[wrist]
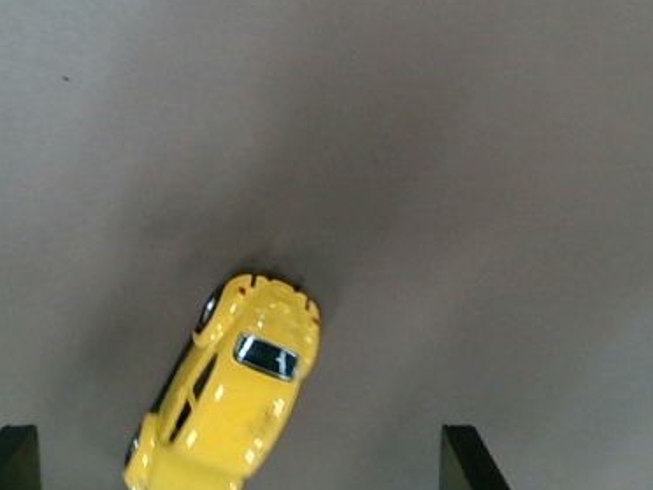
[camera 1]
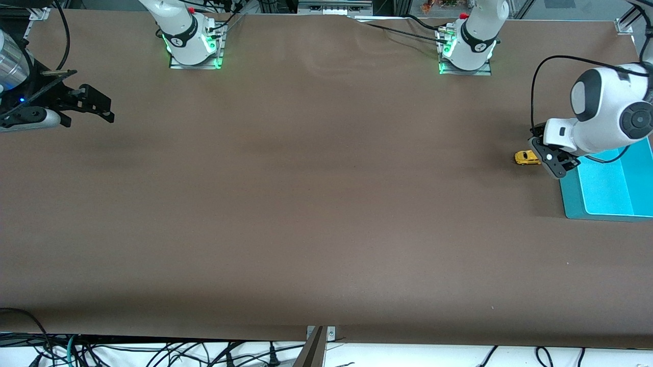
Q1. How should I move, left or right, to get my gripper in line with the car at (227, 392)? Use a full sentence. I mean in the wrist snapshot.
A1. To bring the tool in line with the car at (227, 392), nudge it left.

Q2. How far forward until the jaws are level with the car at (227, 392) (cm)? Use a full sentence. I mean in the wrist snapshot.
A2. The forward offset of the car at (227, 392) from the gripper's fingertips along the tool axis is 8.8 cm.

